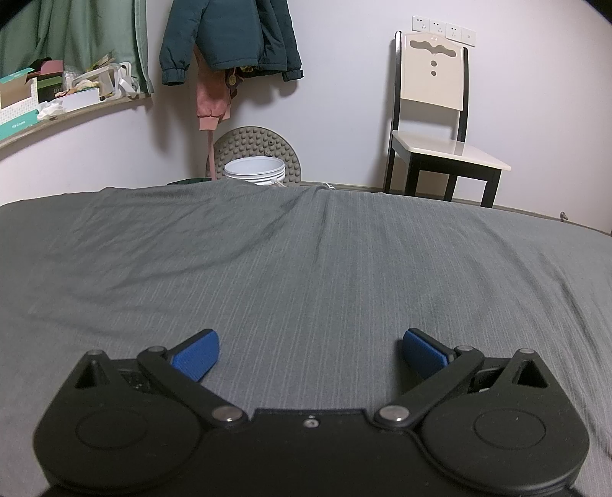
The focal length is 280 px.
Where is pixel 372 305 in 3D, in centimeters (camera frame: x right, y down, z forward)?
(3.6, 2.4, 16.6)

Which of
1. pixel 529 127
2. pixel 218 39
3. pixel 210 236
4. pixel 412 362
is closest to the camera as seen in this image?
pixel 412 362

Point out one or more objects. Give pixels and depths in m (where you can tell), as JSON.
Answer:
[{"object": "cream chair", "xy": [432, 89], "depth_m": 0.990}, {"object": "grey striped bedsheet", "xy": [306, 259], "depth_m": 0.200}, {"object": "cluttered shelf", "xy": [57, 103]}, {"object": "studded round mat", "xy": [256, 147], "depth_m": 1.280}, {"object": "white bucket", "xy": [254, 169], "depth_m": 1.025}]

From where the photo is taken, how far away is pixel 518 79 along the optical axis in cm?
90.5

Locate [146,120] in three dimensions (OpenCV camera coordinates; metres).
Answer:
(-0.654, -0.572, 0.886)

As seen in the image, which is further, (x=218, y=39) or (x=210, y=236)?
(x=218, y=39)

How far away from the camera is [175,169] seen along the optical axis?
1.184 metres

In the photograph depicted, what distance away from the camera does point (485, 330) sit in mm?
149

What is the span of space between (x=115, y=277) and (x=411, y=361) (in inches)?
7.97

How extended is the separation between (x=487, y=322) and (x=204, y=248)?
208 mm

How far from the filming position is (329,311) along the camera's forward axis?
0.161 metres

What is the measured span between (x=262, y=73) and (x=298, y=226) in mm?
1103

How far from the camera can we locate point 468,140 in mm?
1157

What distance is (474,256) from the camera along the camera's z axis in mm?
213

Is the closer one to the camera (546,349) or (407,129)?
(546,349)

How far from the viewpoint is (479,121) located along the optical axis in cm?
109.5

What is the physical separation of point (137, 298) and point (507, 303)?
0.832 ft

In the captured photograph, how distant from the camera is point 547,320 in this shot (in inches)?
6.01
